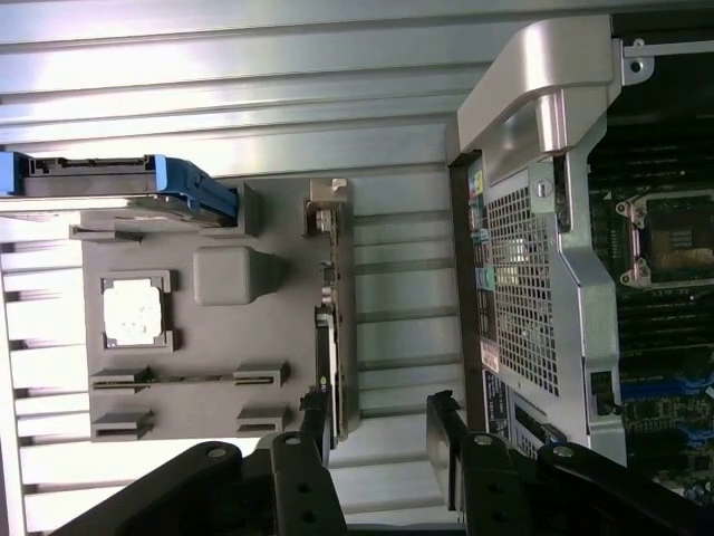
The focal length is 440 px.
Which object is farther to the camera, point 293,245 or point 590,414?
point 293,245

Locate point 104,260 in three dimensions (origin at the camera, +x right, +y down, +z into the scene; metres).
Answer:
(-0.200, -0.010, 0.346)

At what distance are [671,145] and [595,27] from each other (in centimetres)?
20.8

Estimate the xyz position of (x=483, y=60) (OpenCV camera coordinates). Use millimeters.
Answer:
(104, -174, 356)

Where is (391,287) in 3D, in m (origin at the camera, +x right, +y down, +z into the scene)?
(0.029, 0.012, 0.360)

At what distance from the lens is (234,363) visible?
35.2 centimetres

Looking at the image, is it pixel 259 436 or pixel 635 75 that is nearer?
pixel 635 75

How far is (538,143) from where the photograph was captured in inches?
8.11

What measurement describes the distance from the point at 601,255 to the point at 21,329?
47.2 centimetres

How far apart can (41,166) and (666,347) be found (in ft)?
1.402

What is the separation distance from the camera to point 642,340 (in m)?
0.343

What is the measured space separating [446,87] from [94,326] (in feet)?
1.121

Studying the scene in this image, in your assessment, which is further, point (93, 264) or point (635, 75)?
point (93, 264)

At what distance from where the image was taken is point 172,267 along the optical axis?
0.348m

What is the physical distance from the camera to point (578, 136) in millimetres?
194

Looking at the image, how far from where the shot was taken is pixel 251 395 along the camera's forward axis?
1.151ft

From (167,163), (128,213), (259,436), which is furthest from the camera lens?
(259,436)

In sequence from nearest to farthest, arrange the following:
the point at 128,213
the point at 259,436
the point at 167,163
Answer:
the point at 167,163 → the point at 128,213 → the point at 259,436

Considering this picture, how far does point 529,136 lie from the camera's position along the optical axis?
21.8 centimetres

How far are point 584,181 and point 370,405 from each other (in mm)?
238

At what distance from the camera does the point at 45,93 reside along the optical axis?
35.7 cm

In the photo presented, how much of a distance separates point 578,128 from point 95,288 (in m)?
0.348

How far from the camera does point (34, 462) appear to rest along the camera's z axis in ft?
1.187
